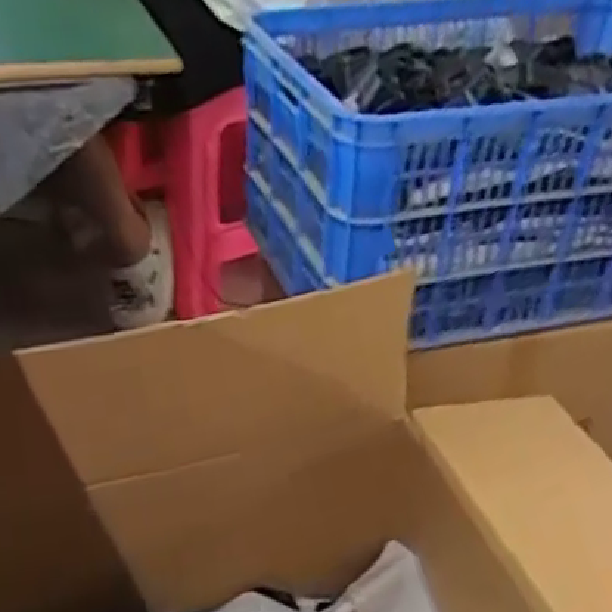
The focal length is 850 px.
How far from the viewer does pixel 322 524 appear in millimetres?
979

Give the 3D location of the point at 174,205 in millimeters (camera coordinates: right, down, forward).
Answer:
(-248, -186, 1596)

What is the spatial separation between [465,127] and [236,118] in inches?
27.61

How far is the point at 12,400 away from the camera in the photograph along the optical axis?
0.83m

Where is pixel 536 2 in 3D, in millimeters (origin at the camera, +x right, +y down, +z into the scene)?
(316, -417, 1231)

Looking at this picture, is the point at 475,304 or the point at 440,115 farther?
the point at 475,304

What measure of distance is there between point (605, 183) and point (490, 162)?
0.520ft

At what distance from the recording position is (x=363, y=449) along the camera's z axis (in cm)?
95.4

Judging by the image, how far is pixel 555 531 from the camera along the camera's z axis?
100.8 cm

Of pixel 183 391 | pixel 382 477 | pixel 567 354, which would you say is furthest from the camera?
pixel 567 354

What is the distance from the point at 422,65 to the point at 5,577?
2.549ft

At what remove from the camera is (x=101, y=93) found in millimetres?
876

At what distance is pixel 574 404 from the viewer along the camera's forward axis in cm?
115.1

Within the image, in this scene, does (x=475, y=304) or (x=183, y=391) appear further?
(x=475, y=304)

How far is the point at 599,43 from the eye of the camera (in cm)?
125.3

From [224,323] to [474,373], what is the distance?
0.42m

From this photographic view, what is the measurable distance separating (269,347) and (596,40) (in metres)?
0.75

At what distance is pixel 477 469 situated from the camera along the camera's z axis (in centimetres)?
96.6

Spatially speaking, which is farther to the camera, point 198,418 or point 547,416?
point 547,416

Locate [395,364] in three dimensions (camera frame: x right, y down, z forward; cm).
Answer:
(9.7, 6.5, 92.3)

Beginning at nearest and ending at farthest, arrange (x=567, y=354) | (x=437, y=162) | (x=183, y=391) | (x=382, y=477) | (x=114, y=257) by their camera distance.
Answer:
(x=183, y=391)
(x=437, y=162)
(x=382, y=477)
(x=567, y=354)
(x=114, y=257)

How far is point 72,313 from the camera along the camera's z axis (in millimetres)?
1549

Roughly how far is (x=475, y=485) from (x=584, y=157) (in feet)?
1.26
